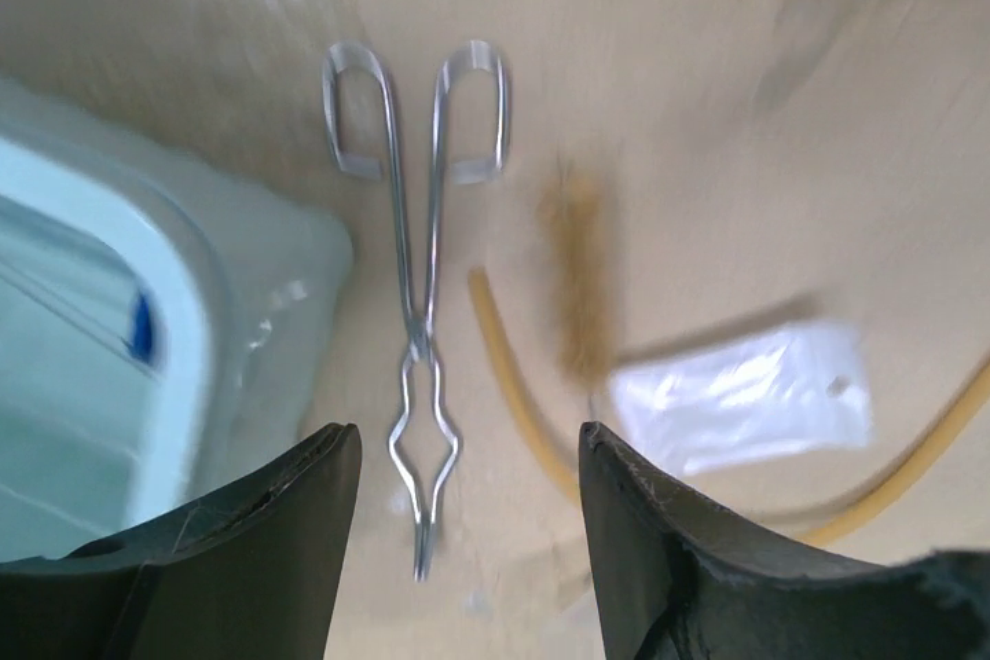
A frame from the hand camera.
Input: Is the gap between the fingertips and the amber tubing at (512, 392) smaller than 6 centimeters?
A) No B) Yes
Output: A
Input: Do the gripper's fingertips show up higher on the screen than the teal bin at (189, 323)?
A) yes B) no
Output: B
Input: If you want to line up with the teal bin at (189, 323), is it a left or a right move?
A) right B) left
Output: B
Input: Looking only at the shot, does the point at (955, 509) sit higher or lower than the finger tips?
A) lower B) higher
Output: A
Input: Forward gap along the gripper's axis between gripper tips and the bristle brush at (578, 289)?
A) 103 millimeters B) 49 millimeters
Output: A
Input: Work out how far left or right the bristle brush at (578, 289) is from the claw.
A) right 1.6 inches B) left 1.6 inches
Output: A
